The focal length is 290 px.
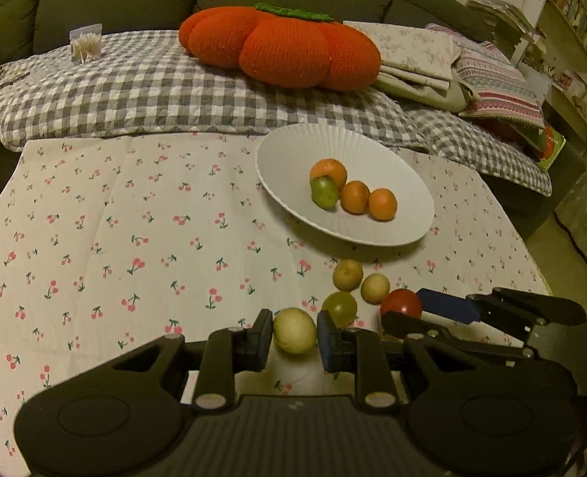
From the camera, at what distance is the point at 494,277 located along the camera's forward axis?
12.60 inches

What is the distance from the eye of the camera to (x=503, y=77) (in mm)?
532

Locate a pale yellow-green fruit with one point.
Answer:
(293, 331)

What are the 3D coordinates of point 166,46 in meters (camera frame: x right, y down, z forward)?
(-0.271, -0.416, 0.474)

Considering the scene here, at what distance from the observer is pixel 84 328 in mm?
176

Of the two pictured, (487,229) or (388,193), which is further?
(487,229)

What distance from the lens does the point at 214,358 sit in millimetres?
81

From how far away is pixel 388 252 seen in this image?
0.30 meters

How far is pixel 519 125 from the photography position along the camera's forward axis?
22.15 inches

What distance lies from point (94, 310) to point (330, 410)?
217mm

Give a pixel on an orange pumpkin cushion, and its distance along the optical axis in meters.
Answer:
(280, 46), 0.329 meters

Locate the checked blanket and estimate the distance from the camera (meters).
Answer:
(144, 88), 0.329 meters

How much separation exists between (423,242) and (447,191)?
0.16m

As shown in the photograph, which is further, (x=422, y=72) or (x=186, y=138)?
(x=422, y=72)

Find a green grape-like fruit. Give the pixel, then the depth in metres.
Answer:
(339, 309), 0.222 metres

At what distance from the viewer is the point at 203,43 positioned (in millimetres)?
335

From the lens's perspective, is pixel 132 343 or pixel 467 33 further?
pixel 467 33

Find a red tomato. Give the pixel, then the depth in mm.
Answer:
(400, 304), 201 mm

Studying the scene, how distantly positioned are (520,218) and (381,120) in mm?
688

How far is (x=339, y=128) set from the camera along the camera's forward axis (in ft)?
1.25

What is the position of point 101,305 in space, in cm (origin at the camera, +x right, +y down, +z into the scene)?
(-15.7, 5.3, 19.3)

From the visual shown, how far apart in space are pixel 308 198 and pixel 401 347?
0.23 metres

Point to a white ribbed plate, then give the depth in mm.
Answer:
(283, 151), 331 mm
